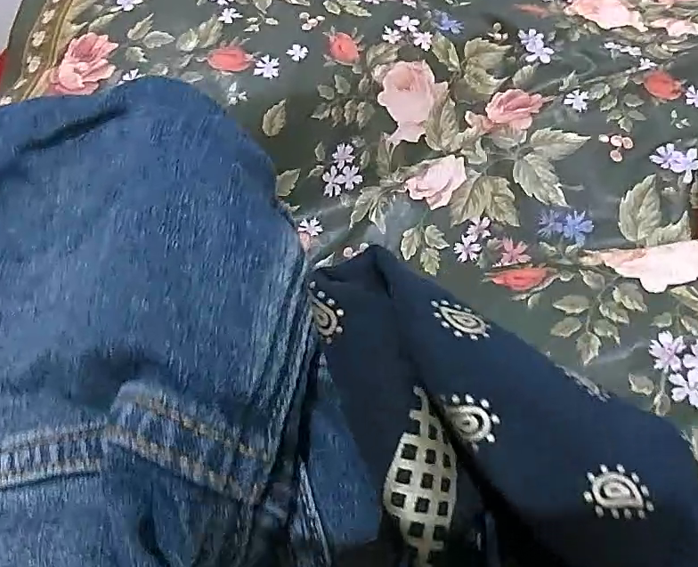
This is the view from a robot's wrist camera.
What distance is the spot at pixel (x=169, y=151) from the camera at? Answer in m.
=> 0.133
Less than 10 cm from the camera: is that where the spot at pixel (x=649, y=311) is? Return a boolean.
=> False
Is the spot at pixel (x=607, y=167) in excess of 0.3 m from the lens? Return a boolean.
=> False
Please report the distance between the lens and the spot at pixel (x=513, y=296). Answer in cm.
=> 18.6
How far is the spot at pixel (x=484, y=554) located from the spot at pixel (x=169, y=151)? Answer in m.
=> 0.118
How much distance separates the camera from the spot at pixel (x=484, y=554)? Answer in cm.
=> 8.5
